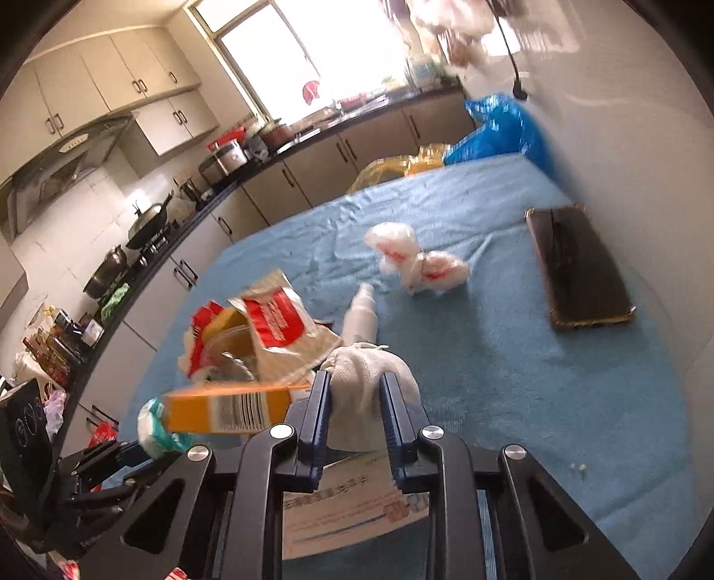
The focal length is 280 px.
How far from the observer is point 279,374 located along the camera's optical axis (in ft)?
0.67

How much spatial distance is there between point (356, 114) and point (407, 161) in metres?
0.66

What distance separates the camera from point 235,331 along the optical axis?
23.2 centimetres

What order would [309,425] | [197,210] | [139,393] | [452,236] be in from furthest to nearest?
[197,210] → [139,393] → [452,236] → [309,425]

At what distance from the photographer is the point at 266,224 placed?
5.654ft

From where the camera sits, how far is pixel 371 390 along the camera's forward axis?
11.9cm

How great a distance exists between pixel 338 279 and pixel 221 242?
4.182 ft

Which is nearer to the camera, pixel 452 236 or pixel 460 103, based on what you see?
pixel 452 236

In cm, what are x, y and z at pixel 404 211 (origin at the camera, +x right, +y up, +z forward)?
(7.7, 14.6, 38.7)

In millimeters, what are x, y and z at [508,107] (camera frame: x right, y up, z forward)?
(398, 516, 474)

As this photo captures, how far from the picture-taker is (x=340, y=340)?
22.2 cm

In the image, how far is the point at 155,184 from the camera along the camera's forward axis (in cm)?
142.3

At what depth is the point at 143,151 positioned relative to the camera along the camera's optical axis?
1.14m

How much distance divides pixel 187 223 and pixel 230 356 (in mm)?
1359

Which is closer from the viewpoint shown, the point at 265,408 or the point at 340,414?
the point at 340,414

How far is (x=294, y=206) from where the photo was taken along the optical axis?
5.317 feet

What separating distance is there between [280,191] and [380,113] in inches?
30.27
